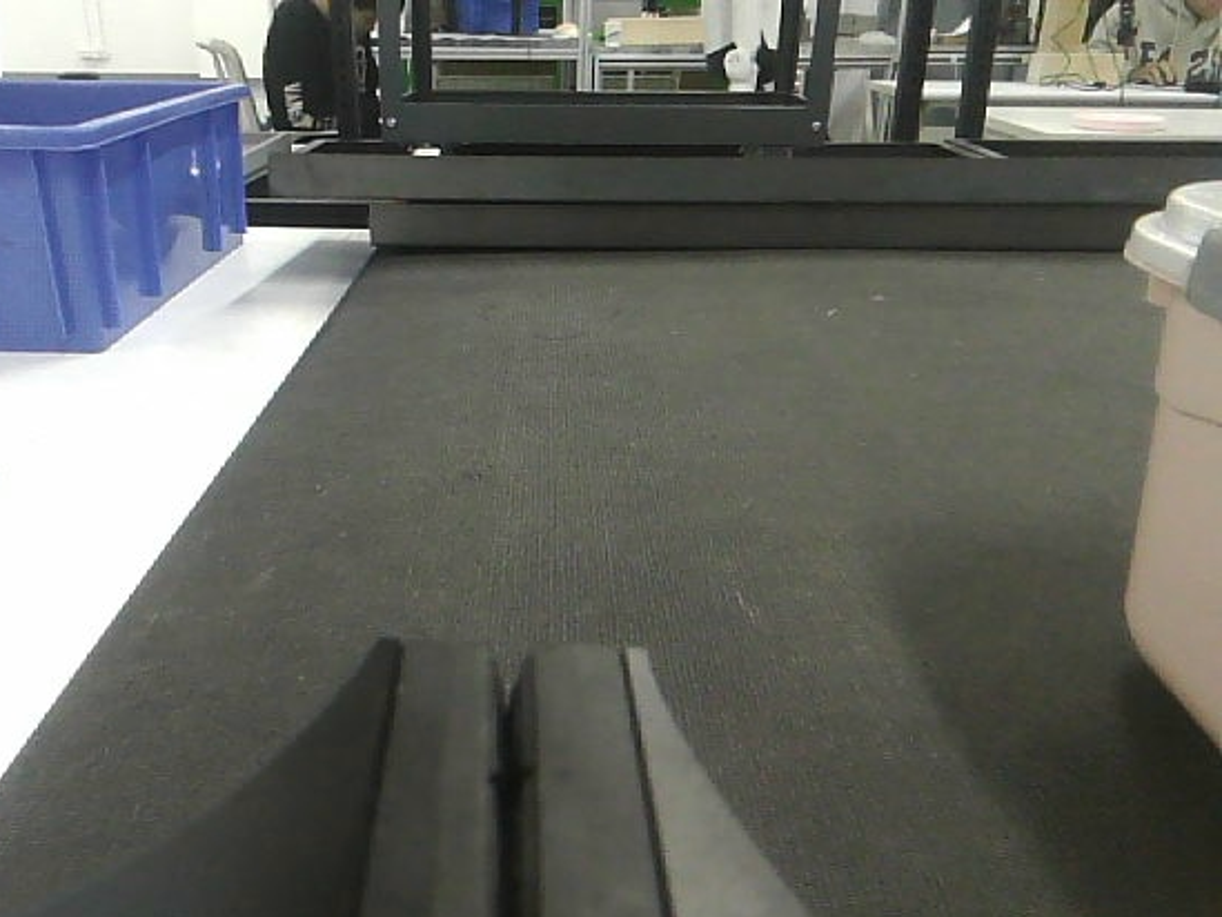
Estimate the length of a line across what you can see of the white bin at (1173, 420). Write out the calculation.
True span: about 15.0 cm
Edge pixels: (1173, 194), (1173, 691)
Span in pixels = 691 - 194 = 497 px
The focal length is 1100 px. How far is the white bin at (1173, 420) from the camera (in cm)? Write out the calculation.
Distance from the camera = focal length * true span / span in pixels = 1100 * 15.0 / 497 = 33.2 cm
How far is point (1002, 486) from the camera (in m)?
0.516
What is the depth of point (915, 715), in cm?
35.1
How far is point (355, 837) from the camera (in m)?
0.079
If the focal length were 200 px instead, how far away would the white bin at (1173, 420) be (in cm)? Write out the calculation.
Distance from the camera = focal length * true span / span in pixels = 200 * 15.0 / 497 = 6.0 cm
